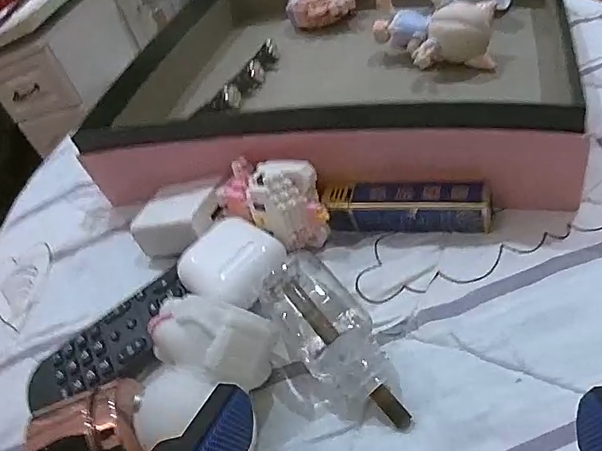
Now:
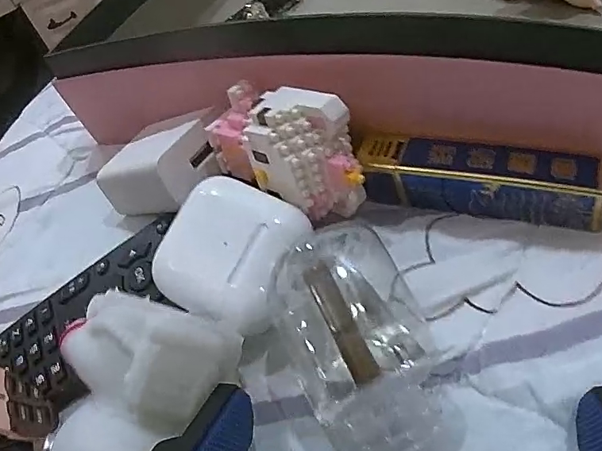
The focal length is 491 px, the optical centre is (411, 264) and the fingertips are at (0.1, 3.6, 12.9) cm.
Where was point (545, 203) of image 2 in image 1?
[449, 218]
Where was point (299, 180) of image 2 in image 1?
[286, 221]
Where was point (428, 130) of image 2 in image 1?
[368, 177]
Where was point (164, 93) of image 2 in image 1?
[174, 164]
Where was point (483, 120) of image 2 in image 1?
[404, 166]
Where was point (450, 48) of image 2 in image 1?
[379, 122]
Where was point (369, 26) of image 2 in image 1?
[324, 113]
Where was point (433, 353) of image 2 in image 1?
[385, 322]
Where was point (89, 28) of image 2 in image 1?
[99, 113]
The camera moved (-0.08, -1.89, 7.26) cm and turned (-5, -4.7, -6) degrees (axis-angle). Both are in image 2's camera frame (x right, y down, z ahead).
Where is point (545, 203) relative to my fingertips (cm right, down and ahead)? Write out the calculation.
Match in image 1: (449, 218)
Lens distortion: small
With the camera's turn undone = (449, 218) rotated by (5, 4.7, 6) degrees = (498, 180)
Parallax in x = 498 − 545 = -47 px
Pixels from centre = 498 − 411 = 87 px
Depth = (focal length × move right − pixels from centre × move ahead) / parallax = (491 × (-0.08) − 87 × 7.26) / (-47) = (-39.28 − 631.62) / (-47) = -670.9 / (-47) = 14.3 cm
Right of the camera = (x − centre x) × depth / focal length = (545 − 411) × 14.3 / 491 = 3.9 cm
Down from the camera = (y − centre y) × depth / focal length = (203 − 264) × 14.3 / 491 = -1.8 cm
Offset = (right, down, depth) − fingertips = (3.9, -1.8, 14.3) − (0.1, 3.6, 12.9) = (3.8, -5.4, 1.4) cm
Between the fingers? no
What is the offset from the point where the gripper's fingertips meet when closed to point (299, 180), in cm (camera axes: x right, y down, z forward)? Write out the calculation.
Match in image 1: (286, 221)
Lens distortion: small
With the camera's turn undone = (286, 221) rotated by (5, 4.7, 6) degrees = (334, 168)
Parallax in x = 334 − 299 = 35 px
Pixels from centre = 334 − 411 = -77 px
Depth = (focal length × move right − pixels from centre × move ahead) / parallax = (491 × (-0.08) − (-77) × 7.26) / 35 = (-39.28 − (-559.02)) / 35 = 519.74 / 35 = 14.8 cm
Right of the camera = (x − centre x) × depth / focal length = (299 − 411) × 14.8 / 491 = -3.4 cm
Down from the camera = (y − centre y) × depth / focal length = (180 − 264) × 14.8 / 491 = -2.5 cm
Offset = (right, down, depth) − fingertips = (-3.4, -2.5, 14.8) − (0.1, 3.6, 12.9) = (-3.5, -6.1, 1.9) cm
Between the fingers? no
